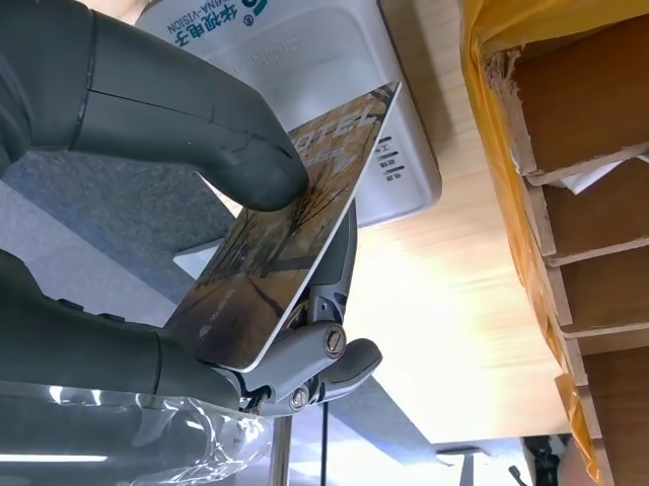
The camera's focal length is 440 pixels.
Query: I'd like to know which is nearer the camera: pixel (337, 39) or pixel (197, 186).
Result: pixel (337, 39)
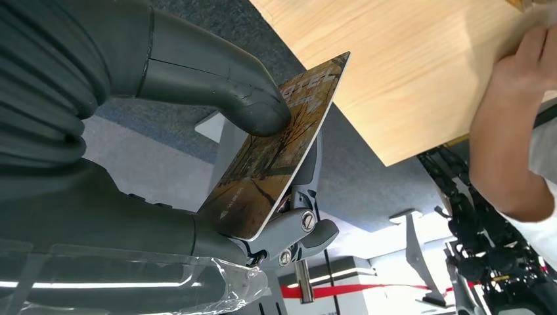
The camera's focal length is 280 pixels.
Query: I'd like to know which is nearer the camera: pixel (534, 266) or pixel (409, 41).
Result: pixel (409, 41)
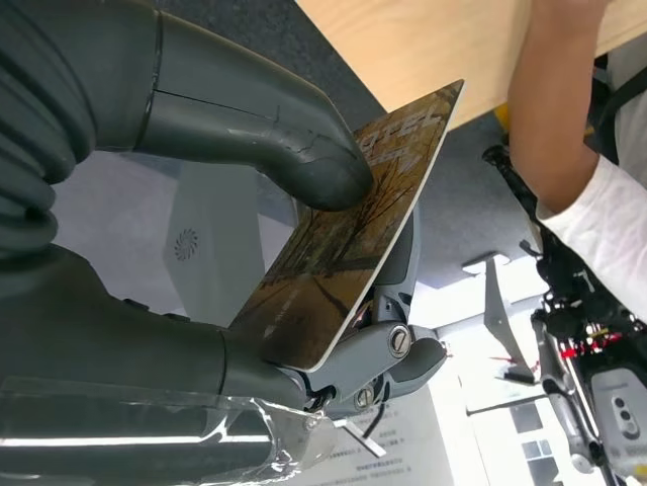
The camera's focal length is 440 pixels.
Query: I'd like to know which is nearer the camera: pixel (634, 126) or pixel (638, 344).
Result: pixel (634, 126)
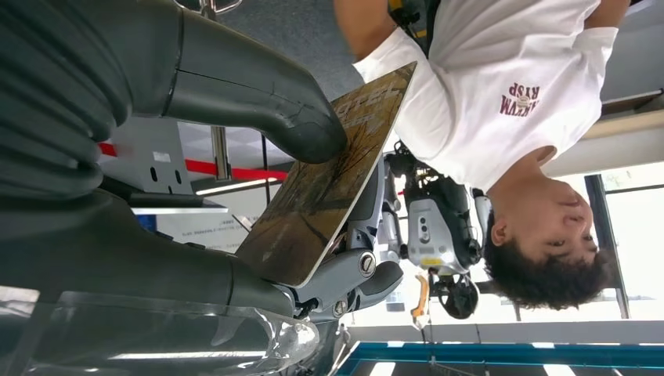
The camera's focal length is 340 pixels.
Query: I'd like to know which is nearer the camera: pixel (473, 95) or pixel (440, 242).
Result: pixel (473, 95)
